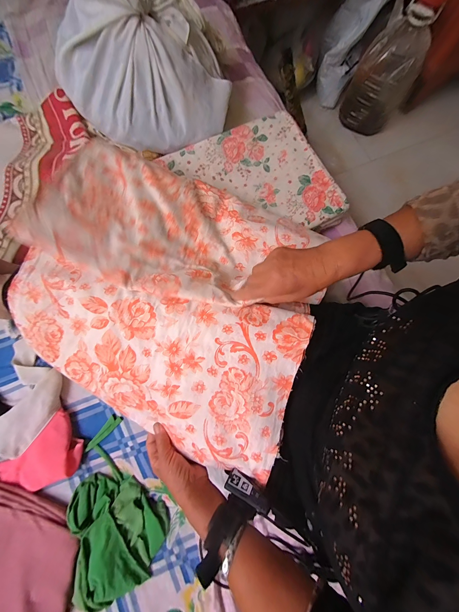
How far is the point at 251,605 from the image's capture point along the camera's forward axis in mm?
268

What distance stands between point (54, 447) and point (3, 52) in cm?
107.9

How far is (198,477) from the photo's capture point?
1.205ft

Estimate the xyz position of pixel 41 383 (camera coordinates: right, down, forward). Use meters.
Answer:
(-0.375, 0.155, 0.480)

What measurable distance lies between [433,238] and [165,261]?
15.49 inches

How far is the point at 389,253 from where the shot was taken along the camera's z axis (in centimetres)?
32.7

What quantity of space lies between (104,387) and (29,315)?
0.179m

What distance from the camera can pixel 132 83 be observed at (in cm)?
46.5

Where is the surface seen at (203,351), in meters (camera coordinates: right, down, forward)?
(-0.040, 0.069, 0.367)

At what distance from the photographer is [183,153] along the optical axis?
54.2 centimetres

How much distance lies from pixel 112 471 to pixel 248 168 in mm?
705

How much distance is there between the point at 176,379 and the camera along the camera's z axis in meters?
0.371

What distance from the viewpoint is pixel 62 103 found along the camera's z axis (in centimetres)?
58.2

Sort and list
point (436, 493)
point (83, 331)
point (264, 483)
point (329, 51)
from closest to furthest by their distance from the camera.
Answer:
point (436, 493) → point (264, 483) → point (83, 331) → point (329, 51)

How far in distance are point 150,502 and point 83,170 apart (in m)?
0.608

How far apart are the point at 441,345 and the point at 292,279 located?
0.168m

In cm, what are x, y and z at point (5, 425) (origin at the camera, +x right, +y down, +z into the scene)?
(-43.9, 23.4, 47.0)

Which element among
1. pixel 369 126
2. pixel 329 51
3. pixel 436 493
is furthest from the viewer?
pixel 369 126

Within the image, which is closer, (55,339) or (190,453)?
(190,453)

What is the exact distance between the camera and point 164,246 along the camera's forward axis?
0.431m

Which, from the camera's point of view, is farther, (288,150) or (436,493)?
(288,150)

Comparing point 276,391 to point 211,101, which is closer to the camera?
point 276,391

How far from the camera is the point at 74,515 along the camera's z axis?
0.434 metres
